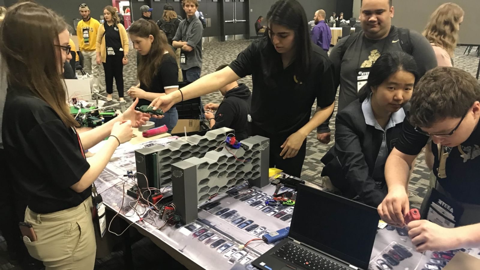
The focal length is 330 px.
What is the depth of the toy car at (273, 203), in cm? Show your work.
Edges: (265, 202), (280, 203)
Real span ≈ 6.9 cm
Apparent span = √((280 - 265)² + (203 - 202)²) = 15 px
Depth = focal length × real span / apparent span = 330 × 6.9 / 15 = 151.8 cm
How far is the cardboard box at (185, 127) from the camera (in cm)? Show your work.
Edges: (172, 130), (199, 129)
Real span ≈ 26.9 cm
Apparent span = √((199 - 172)² + (130 - 129)²) = 27 px
Depth = focal length × real span / apparent span = 330 × 26.9 / 27 = 328.8 cm
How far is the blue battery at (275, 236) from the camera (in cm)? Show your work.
Edges: (261, 238), (289, 229)
Real span ≈ 10.6 cm
Apparent span = √((289 - 261)² + (238 - 229)²) = 29 px
Depth = focal length × real span / apparent span = 330 × 10.6 / 29 = 120.6 cm
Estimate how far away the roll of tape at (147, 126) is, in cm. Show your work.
Edges: (138, 129), (154, 122)
Real span ≈ 12.9 cm
Apparent span = √((154 - 138)² + (129 - 122)²) = 17 px
Depth = focal length × real span / apparent span = 330 × 12.9 / 17 = 250.4 cm
